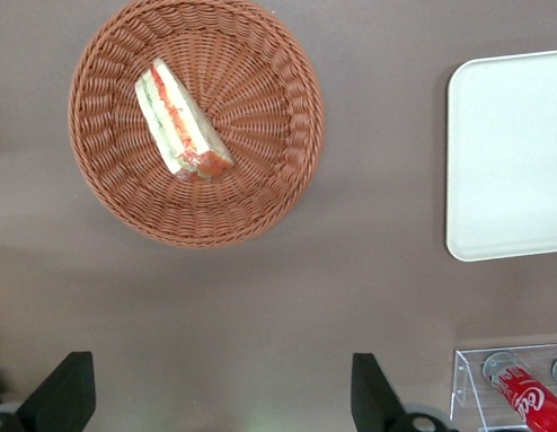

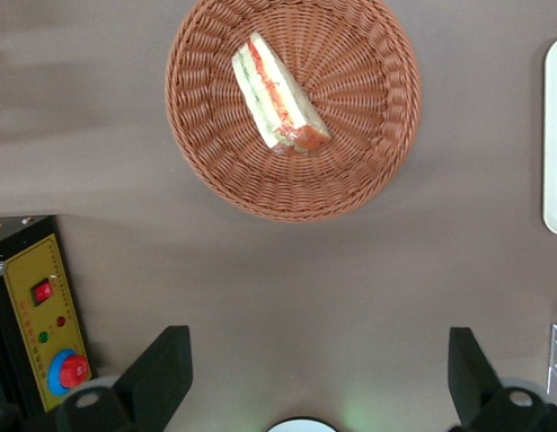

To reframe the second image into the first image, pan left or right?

Right.

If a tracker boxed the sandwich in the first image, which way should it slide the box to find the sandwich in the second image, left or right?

Right.

